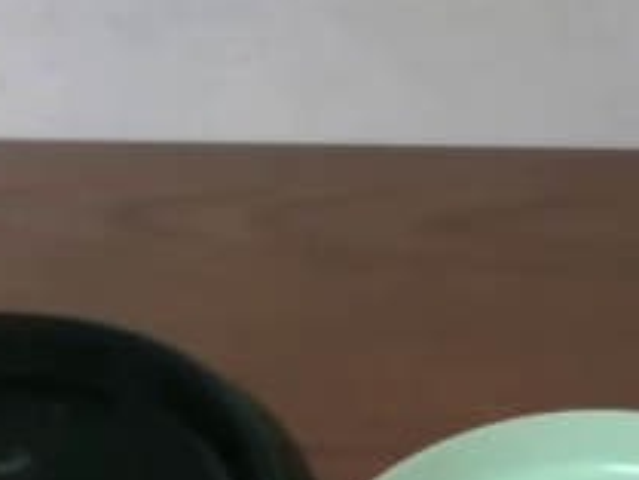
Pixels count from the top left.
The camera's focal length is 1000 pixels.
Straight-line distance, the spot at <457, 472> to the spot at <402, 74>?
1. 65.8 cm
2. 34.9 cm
2.
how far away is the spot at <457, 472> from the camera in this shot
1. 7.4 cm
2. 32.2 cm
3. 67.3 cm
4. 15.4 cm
2.
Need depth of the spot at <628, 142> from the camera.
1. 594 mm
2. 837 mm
1.
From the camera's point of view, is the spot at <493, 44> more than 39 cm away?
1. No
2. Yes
2.
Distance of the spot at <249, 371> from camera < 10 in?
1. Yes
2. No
2.
